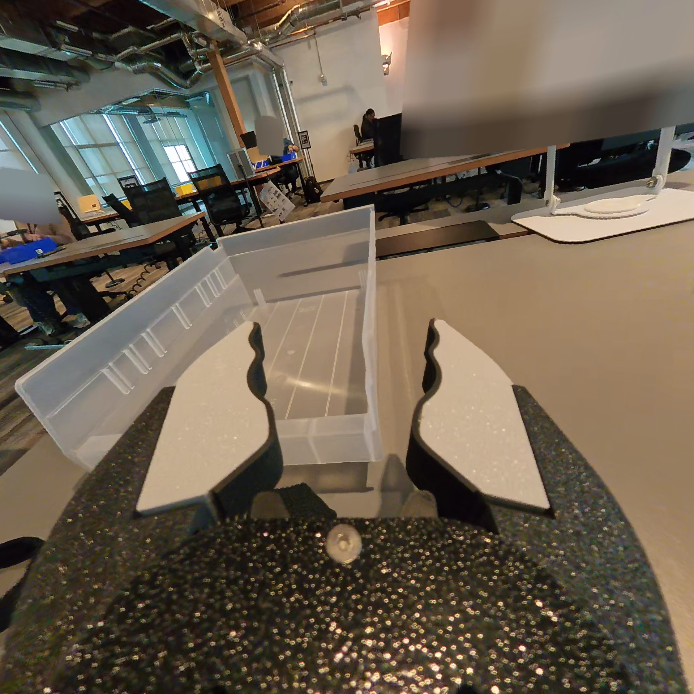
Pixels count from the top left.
(1) Am I right that the spot at (100, 670) is closer to the camera than the spot at (534, 492), or not?
Solution: yes
(2) Am I right that the spot at (189, 44) is closer to the camera than the spot at (437, 657), or not?
Solution: no
(3) Am I right that the spot at (87, 384) is closer to the camera than the spot at (223, 413), or not?
Solution: no
(4) Distance between the spot at (87, 384) and the spot at (163, 408) please
(in inches)
Solution: 7.1 inches
(5) Judging from the image, how far is the spot at (437, 657) from the spot at (223, 413)? (in inches)
Solution: 2.5 inches
